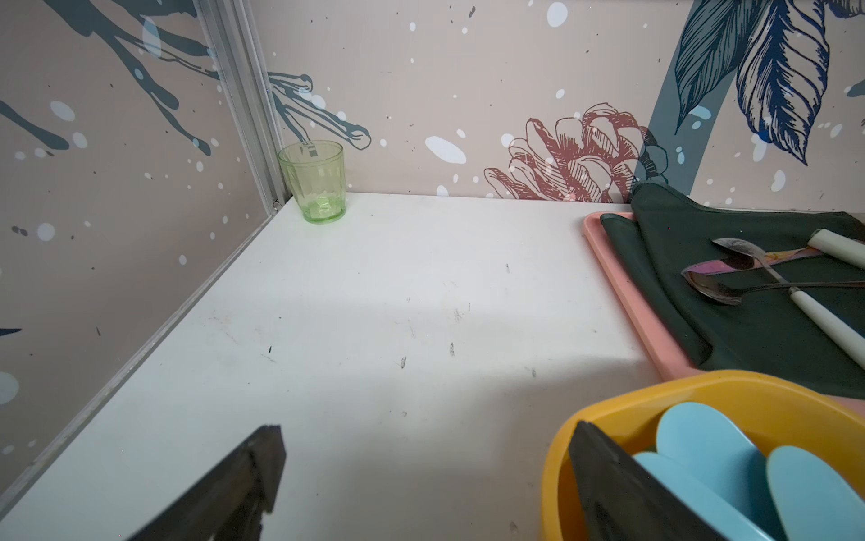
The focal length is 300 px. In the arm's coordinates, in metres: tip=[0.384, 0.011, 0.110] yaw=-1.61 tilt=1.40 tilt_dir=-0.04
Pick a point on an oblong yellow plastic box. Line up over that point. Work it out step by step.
Oblong yellow plastic box: at (782, 414)
Going straight down, the gripper lands at: (426, 536)
Gap right in the image ≈ 0.174 m
Gap up in the image ≈ 0.032 m
Image right, in the arm's axes = (cos(yaw), sin(yaw)) = (cos(-1.61), sin(-1.61)) = (-0.039, -0.999)
Image up, in the arm's axes = (-sin(yaw), cos(yaw)) = (0.999, -0.039)
Move = gap right × image right + gap up × image up = 0.174 × (-0.039, -0.999) + 0.032 × (0.999, -0.039) = (0.025, -0.175) m
Goal = tip + move = (0.384, 0.011) + (0.025, -0.175) = (0.409, -0.164) m
Distance to move = √(0.025² + (-0.175)²) = 0.177 m
Already lined up (within 0.02 m)? 0.177 ≥ 0.02, so no
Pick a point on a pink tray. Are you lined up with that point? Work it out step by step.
Pink tray: at (671, 361)
Going straight down, the gripper lands at: (426, 536)
Gap right in the image ≈ 0.182 m
Gap up in the image ≈ 0.095 m
Image right, in the arm's axes = (cos(yaw), sin(yaw)) = (cos(-1.61), sin(-1.61)) = (-0.039, -0.999)
Image up, in the arm's axes = (-sin(yaw), cos(yaw)) = (0.999, -0.039)
Move = gap right × image right + gap up × image up = 0.182 × (-0.039, -0.999) + 0.095 × (0.999, -0.039) = (0.088, -0.186) m
Goal = tip + move = (0.384, 0.011) + (0.088, -0.186) = (0.472, -0.175) m
Distance to move = √(0.088² + (-0.186)²) = 0.206 m
Lined up (within 0.02 m)? 0.206 ≥ 0.02, so no
